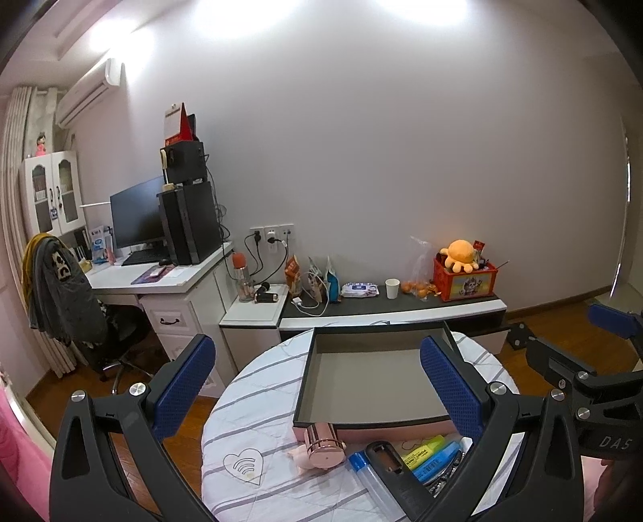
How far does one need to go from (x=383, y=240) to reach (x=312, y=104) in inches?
31.40

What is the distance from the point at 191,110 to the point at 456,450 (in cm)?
168.4

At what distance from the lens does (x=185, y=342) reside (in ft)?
3.21

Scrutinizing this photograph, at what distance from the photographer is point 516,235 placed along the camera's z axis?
1172 millimetres

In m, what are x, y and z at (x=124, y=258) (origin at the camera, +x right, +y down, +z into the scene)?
(-1.312, -0.036, 1.331)

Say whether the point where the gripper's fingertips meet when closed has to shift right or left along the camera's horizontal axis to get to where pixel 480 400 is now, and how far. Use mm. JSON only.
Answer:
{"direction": "right", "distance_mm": 54}

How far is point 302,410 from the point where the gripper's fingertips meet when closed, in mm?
273

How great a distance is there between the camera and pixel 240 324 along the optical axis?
3.608 feet

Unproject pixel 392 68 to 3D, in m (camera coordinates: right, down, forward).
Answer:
(0.395, -1.006, 0.929)

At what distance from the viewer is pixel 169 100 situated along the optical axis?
1.05 metres

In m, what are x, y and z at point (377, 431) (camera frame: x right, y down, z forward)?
(0.086, 0.232, 0.277)

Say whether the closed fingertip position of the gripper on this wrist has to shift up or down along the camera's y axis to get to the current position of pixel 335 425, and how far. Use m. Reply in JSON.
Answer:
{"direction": "down", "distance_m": 0.183}

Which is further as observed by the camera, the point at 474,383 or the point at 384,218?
the point at 384,218

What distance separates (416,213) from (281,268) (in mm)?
789

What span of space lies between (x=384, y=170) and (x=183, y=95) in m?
1.23

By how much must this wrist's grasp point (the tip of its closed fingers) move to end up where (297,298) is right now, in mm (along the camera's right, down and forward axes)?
(-99, 147, 1179)

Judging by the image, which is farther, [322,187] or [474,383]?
[322,187]

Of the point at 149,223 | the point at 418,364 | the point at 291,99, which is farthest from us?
the point at 149,223

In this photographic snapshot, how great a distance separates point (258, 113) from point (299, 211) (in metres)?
0.57

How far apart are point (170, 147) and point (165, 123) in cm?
16.3

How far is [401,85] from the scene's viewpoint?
0.96 metres

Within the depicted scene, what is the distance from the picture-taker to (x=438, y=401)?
33.5cm

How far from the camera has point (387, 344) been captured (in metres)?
0.48

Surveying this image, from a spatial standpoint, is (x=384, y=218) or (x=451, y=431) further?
(x=384, y=218)

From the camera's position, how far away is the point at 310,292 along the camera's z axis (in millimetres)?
1342

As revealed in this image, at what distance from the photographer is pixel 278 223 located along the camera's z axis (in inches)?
51.02

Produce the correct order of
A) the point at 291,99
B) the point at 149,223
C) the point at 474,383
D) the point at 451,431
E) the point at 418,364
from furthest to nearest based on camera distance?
1. the point at 149,223
2. the point at 291,99
3. the point at 418,364
4. the point at 451,431
5. the point at 474,383
